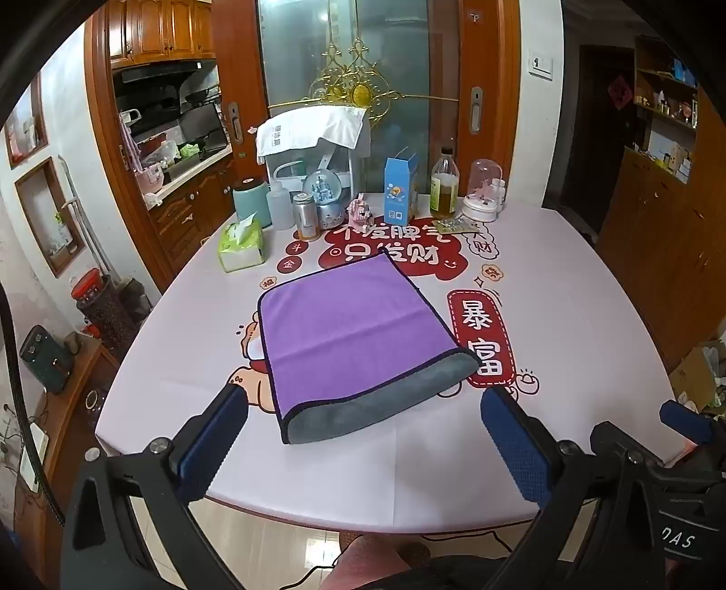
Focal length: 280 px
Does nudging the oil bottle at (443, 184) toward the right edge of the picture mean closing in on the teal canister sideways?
no

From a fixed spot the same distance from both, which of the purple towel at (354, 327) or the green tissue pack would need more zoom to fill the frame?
the green tissue pack

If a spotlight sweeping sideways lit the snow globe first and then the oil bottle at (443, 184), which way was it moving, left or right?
right

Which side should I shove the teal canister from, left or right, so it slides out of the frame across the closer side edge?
right

